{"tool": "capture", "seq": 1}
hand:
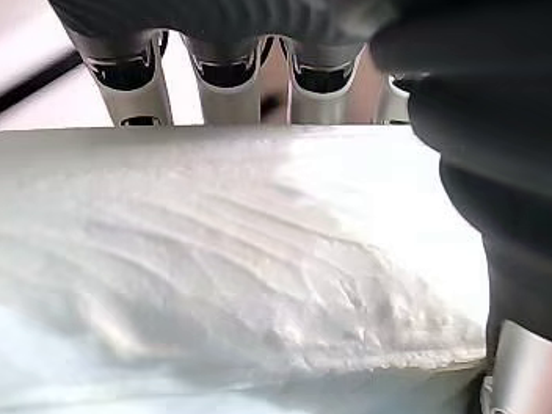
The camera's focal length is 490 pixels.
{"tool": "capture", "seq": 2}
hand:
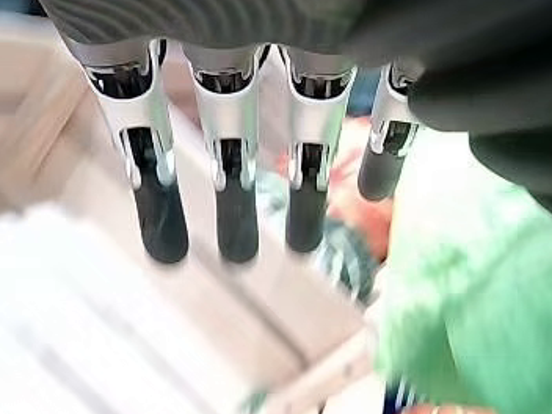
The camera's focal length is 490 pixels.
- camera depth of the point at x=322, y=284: 44.1 centimetres
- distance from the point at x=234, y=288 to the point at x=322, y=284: 8.9 centimetres
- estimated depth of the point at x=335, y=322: 44.2 centimetres
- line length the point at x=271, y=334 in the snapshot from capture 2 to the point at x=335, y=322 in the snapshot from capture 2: 6.7 centimetres
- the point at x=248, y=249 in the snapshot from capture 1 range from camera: 10.1 centimetres
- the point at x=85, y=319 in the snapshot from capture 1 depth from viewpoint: 8.8 centimetres
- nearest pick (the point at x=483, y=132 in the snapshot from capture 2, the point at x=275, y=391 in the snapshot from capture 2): The point at x=483, y=132 in the snapshot from capture 2
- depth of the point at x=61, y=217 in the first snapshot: 9.9 centimetres
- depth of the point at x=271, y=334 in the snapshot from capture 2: 46.5 centimetres
